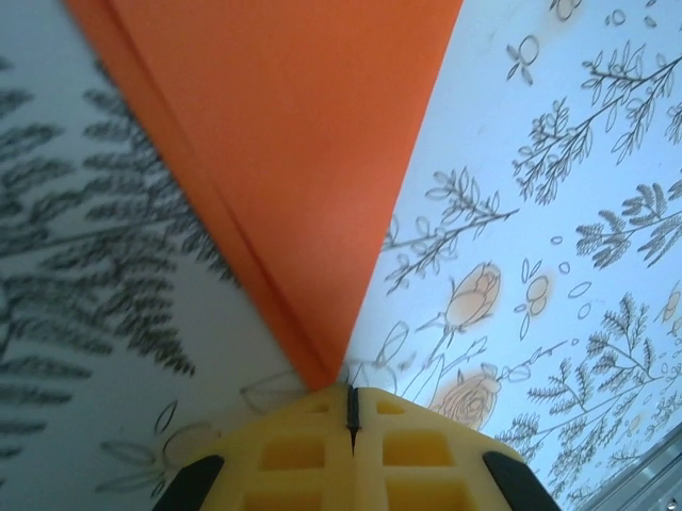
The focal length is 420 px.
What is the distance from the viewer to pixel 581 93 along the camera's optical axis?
0.100m

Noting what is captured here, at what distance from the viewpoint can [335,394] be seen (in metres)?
0.085

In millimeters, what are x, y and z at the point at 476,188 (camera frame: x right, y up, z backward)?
(30, 15, -93)

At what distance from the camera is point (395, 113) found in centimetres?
7.6

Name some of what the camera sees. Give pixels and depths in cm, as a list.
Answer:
- pointed wedge (298, 160): 7.0 cm

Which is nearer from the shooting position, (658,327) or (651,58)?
(651,58)

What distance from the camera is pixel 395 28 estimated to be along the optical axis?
0.071 metres

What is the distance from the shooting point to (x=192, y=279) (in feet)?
0.223

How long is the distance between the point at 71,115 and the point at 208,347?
42 mm

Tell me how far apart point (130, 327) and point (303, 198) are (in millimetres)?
35

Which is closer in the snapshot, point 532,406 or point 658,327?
point 532,406

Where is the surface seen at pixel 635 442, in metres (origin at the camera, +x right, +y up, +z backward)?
(0.151, -0.097, -0.213)

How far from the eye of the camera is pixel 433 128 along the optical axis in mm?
82

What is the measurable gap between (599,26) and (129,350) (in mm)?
120

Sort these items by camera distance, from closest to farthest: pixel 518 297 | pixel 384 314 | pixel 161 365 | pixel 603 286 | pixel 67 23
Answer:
pixel 67 23 < pixel 161 365 < pixel 384 314 < pixel 518 297 < pixel 603 286

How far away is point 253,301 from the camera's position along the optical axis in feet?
0.246

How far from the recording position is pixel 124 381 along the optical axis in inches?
2.68

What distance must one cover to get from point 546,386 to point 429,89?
114mm
